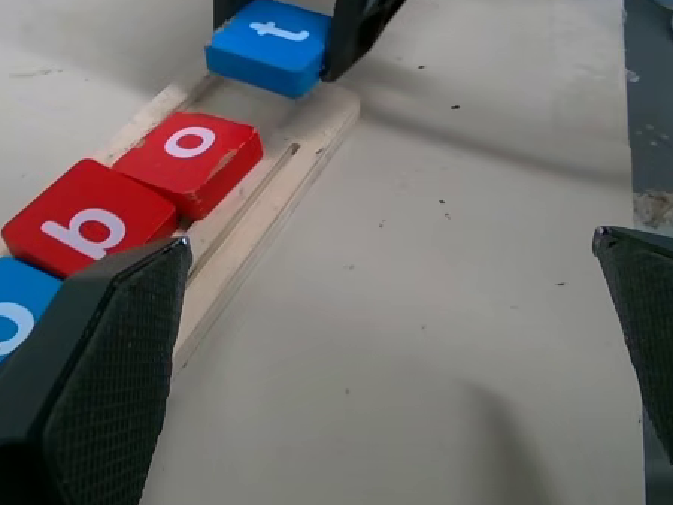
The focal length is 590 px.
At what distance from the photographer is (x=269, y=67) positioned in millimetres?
159

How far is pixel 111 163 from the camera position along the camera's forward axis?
6.80 inches

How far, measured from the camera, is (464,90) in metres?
0.208

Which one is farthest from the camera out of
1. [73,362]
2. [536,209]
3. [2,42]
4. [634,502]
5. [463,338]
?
[2,42]

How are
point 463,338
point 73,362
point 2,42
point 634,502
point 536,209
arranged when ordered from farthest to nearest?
point 2,42 → point 536,209 → point 463,338 → point 634,502 → point 73,362

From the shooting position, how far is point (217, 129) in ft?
0.541

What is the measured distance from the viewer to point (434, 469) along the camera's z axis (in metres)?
0.125

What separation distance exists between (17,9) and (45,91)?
0.198ft

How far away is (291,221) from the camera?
0.167m

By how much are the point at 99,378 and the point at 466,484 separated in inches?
3.29

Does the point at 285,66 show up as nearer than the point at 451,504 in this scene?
No

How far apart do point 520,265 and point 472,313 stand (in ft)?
0.071

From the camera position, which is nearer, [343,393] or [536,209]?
[343,393]

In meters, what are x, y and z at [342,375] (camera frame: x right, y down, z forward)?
(0.001, 0.028, 0.138)

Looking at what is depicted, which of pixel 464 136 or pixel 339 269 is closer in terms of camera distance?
pixel 339 269

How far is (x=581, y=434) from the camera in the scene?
0.130 meters

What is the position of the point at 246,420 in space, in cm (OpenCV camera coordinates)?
(-1.9, 3.6, 13.1)

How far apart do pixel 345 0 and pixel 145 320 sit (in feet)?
0.365

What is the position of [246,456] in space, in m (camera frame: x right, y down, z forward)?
(-0.019, 0.043, 0.126)

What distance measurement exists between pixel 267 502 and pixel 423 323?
0.180ft

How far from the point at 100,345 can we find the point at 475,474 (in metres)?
0.086

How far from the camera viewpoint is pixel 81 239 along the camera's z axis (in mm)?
139

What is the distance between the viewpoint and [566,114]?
7.97 inches
